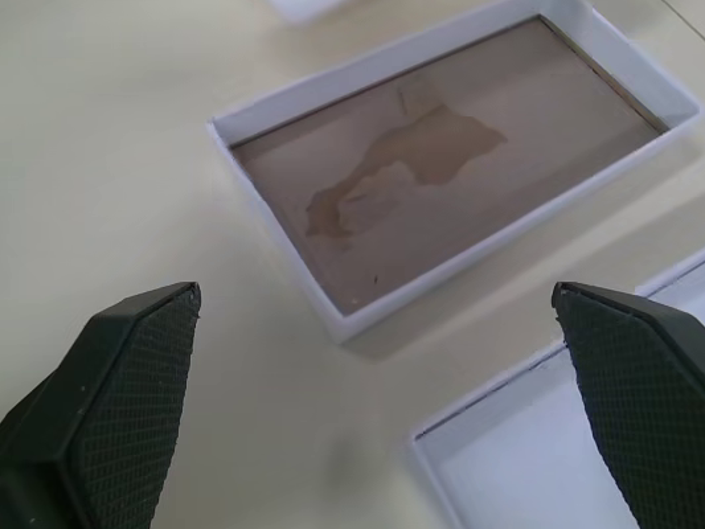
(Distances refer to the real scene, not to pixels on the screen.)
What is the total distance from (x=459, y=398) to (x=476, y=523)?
3.7 cm

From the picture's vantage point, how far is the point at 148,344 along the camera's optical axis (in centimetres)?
7.6

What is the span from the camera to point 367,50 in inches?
9.33

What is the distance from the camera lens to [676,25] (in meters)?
0.263

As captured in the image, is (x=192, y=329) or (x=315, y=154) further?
(x=315, y=154)

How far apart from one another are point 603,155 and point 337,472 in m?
0.168

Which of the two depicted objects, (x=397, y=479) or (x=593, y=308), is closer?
(x=593, y=308)

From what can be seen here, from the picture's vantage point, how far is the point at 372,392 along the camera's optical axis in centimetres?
17.0

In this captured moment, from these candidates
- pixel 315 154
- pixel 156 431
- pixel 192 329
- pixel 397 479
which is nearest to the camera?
pixel 156 431

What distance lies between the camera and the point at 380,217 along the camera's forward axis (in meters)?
0.198

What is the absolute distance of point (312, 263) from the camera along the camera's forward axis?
0.187 metres

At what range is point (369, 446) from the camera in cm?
16.3

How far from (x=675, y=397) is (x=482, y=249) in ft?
0.396

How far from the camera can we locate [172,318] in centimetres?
8.7

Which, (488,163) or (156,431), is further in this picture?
(488,163)

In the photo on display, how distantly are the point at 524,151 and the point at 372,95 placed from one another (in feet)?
0.223

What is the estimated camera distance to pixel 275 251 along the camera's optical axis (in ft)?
0.618

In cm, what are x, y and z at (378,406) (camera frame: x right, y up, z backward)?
(0.8, -4.6, -16.8)

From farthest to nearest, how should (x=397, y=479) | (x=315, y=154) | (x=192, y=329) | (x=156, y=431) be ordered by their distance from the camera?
(x=315, y=154) > (x=397, y=479) > (x=192, y=329) > (x=156, y=431)

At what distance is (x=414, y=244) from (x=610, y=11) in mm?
175

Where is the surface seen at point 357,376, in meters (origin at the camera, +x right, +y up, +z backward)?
(0.002, -0.037, -0.172)

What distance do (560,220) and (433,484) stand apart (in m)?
0.112

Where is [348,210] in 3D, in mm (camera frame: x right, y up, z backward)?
(-2, 20, -198)
